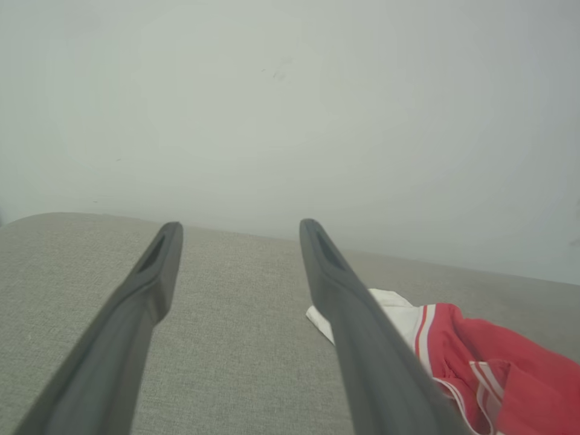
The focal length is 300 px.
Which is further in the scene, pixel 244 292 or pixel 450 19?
pixel 450 19

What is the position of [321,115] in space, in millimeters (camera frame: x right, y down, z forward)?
(60, -203, 589)

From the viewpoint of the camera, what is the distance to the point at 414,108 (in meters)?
0.595

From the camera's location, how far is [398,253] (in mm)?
732

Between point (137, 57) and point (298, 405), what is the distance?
615 millimetres

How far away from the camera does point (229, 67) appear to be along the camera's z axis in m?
0.542

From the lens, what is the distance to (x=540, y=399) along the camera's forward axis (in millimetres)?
207

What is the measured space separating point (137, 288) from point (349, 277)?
2.16 inches

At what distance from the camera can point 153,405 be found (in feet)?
0.708

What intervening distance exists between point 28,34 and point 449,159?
2.877 ft

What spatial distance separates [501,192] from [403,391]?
765mm

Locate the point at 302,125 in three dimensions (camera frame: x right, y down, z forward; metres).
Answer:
(0.024, -0.184, 0.596)

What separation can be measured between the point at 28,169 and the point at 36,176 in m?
0.023

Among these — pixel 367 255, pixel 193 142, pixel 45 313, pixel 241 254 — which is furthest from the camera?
pixel 193 142

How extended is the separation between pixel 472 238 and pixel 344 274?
2.493 feet

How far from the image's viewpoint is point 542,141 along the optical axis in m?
0.638

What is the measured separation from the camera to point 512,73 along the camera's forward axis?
58.1 cm

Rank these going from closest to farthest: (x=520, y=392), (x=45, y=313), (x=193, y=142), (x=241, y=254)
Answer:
(x=520, y=392)
(x=45, y=313)
(x=241, y=254)
(x=193, y=142)

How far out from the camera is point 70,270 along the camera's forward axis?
1.061ft

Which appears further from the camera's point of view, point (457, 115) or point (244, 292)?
point (457, 115)

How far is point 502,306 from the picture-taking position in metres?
0.437

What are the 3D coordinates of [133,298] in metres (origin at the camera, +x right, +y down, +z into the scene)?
(-0.038, 0.020, 0.068)

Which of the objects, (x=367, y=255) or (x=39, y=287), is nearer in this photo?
(x=39, y=287)
